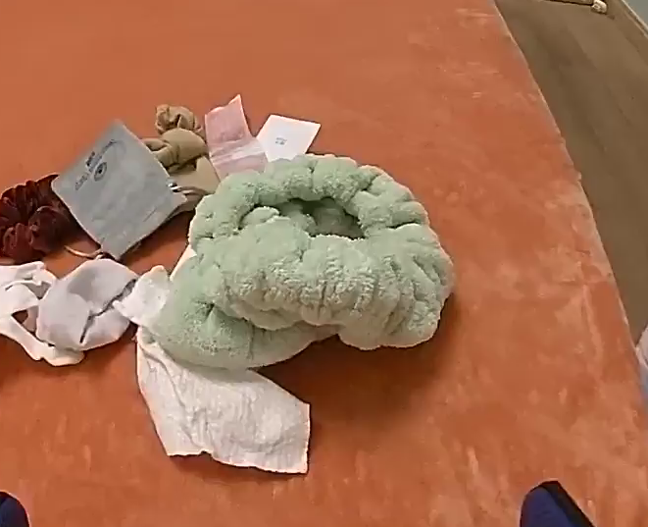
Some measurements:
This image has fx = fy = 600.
Say the depth of the green towel at 315,265. Use millimeters. Leave out the unit.
Answer: 279
what depth is the crumpled white tissue at 224,411 at
Use millimeters. Leave out the unit.
Answer: 309
The spot at 449,98 or the spot at 261,523, which one's closer?
Answer: spot at 261,523
Figure out the depth difference between the spot at 547,304 and the closer spot at 103,526
Use millimeters. Leave out the unit.
Answer: 102
How far off is the crumpled white tissue at 224,411 from the spot at 155,271? Use millimeters. Leave out the unit.
Answer: 113
For this image, determine the depth of the spot at 481,375. Use millimeters. Leave out the unit.
Answer: 347
Could you tell me how far apart the green towel at 315,265 and the spot at 261,523 really are? Use millimeters. Leave out the unit.
Answer: 135
